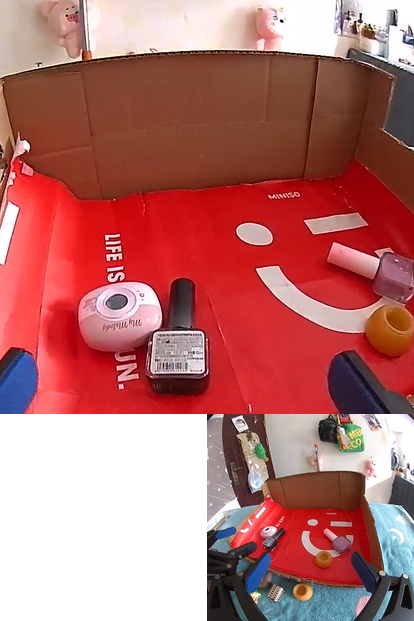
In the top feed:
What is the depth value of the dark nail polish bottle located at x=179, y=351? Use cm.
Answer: Roughly 19.0 cm
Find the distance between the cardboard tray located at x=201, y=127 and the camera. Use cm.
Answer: Roughly 30.9 cm
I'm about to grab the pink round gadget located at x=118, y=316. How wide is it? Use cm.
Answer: Roughly 5.1 cm
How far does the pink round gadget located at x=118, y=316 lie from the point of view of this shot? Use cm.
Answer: Roughly 20.2 cm
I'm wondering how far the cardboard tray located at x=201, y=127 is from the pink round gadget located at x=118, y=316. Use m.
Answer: Roughly 0.193 m
